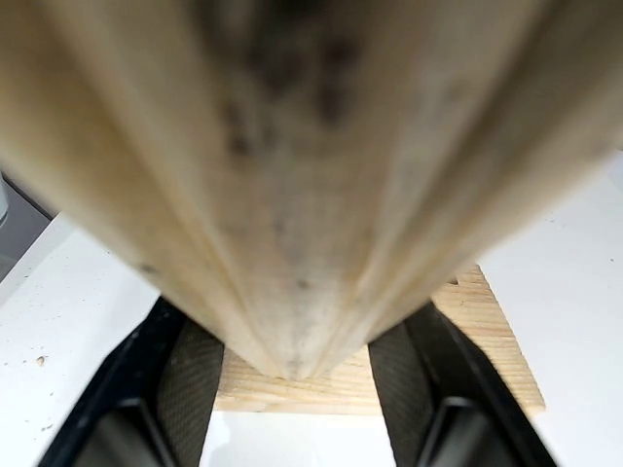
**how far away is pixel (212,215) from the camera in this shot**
roughly 63 millimetres

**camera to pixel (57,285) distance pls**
roughly 221 millimetres

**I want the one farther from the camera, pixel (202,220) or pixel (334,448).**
pixel (334,448)

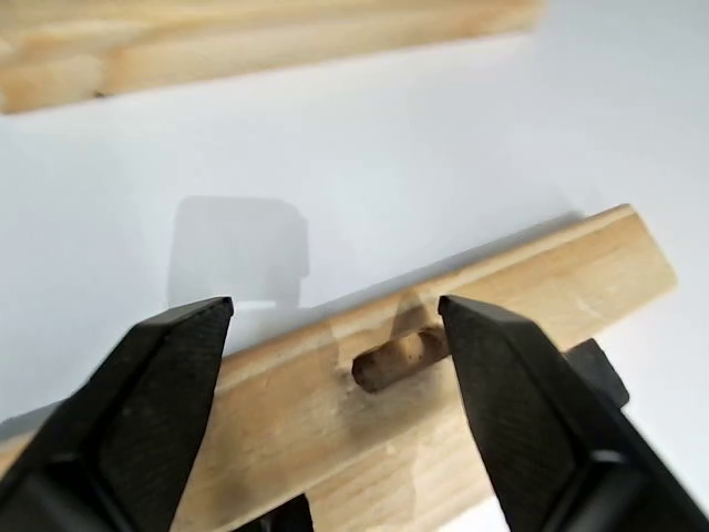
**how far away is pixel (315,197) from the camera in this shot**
roughly 142 millimetres

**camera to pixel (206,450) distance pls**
roughly 89 millimetres

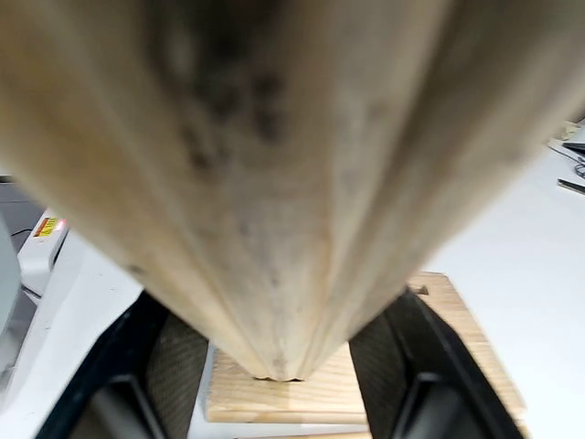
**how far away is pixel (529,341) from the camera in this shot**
roughly 265 millimetres

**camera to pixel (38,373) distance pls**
roughly 207 millimetres

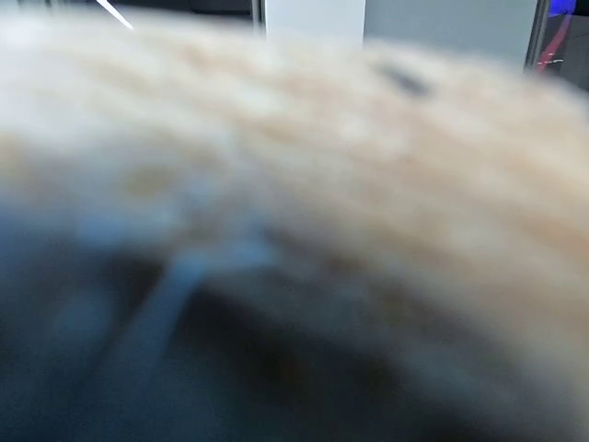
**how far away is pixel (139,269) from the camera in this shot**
roughly 63 millimetres

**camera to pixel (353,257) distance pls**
roughly 79 millimetres

